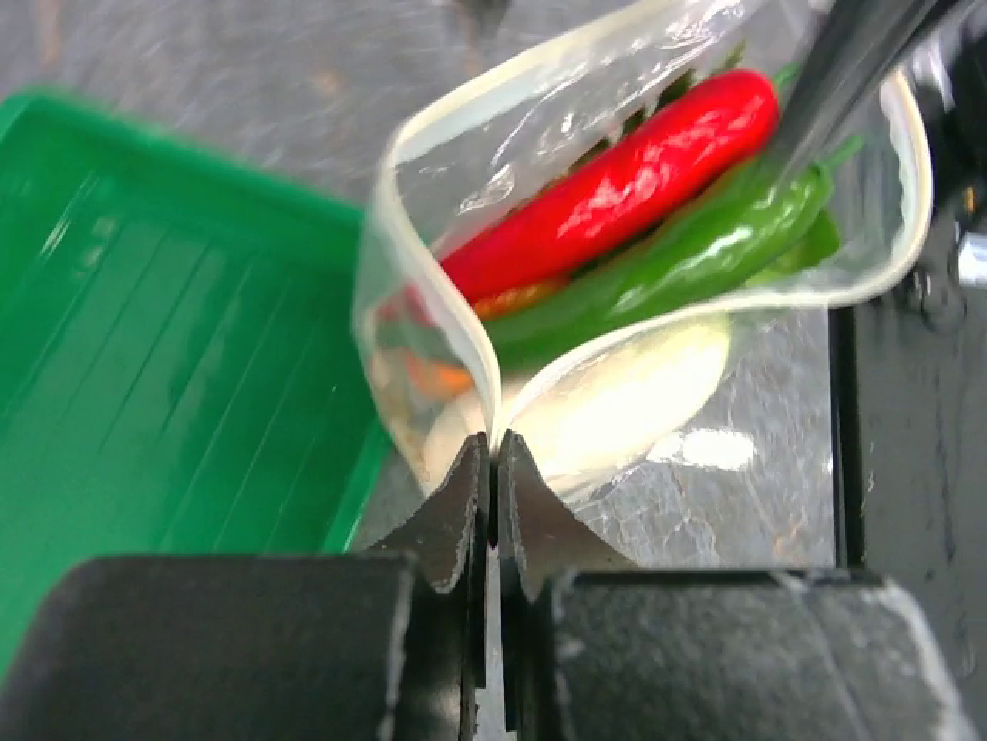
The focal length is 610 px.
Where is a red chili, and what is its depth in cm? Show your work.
Location: (725, 119)
Edges: (596, 158), (644, 229)
Apparent size = √((644 - 596)² + (229 - 158)²) = 86 px
Actual size ≈ 2.8 cm
Depth = focal length · actual size / apparent size = 610 · 2.8 / 86 = 19.9 cm
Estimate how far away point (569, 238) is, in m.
0.194
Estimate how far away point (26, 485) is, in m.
0.316
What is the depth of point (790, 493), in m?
0.388
